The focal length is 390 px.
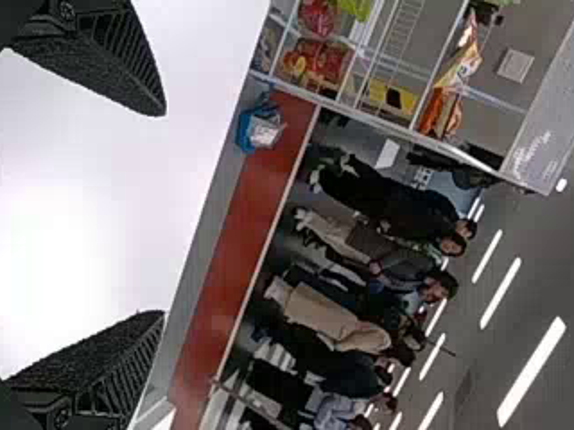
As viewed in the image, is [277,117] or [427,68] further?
[277,117]

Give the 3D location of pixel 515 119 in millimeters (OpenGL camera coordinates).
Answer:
(1098, 462, -1766)

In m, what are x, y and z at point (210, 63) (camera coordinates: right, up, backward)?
(-0.083, 0.168, -0.436)

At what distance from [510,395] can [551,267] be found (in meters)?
1.595

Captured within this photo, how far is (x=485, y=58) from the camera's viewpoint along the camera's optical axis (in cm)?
178.6

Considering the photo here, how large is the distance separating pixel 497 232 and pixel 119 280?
8331 millimetres

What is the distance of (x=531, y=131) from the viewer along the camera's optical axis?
1.345 metres

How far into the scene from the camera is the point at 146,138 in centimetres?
40.2

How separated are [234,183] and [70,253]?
2070mm

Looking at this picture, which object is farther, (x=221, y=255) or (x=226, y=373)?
(x=226, y=373)

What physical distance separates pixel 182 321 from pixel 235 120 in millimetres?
1399

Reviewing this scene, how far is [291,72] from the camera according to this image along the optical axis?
4.833 feet

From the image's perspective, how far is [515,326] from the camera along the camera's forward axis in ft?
15.130

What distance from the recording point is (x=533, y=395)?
3.413 meters

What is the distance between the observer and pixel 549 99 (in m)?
1.317

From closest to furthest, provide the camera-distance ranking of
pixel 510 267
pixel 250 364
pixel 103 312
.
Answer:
pixel 103 312, pixel 250 364, pixel 510 267

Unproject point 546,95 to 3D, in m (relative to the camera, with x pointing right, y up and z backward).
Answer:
(0.938, 0.433, -1.319)

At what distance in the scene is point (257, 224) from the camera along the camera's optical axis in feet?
10.151

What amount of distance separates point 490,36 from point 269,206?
194.4 cm

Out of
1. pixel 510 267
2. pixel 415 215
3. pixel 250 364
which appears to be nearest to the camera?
pixel 415 215

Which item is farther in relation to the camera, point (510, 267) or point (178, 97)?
point (510, 267)

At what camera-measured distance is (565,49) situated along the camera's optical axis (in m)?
1.286

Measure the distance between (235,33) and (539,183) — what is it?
1.345m
